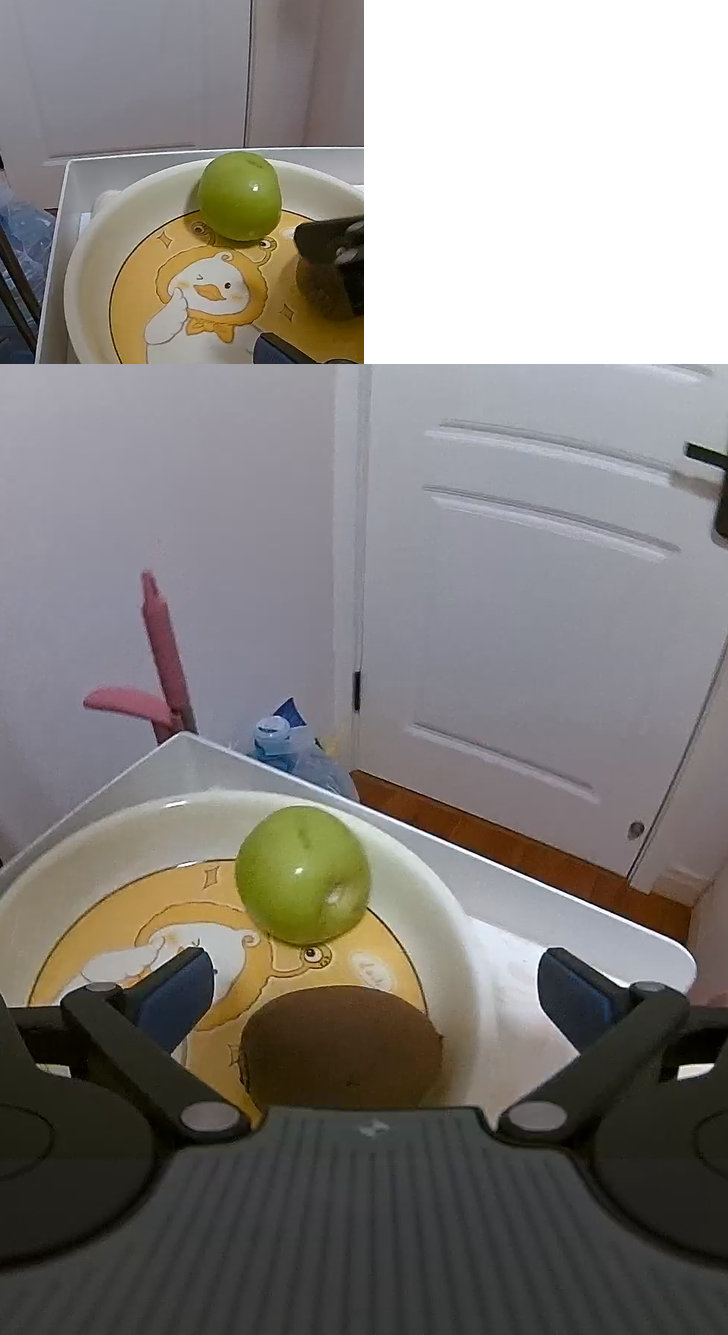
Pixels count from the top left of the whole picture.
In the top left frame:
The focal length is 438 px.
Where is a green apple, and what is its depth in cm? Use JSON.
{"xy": [239, 195], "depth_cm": 23.4}
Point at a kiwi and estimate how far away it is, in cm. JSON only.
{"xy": [317, 287], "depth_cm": 21.7}
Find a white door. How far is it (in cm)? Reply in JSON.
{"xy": [116, 1], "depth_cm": 96.5}
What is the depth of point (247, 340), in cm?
21.6
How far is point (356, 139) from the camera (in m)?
0.922
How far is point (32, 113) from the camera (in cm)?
118.3
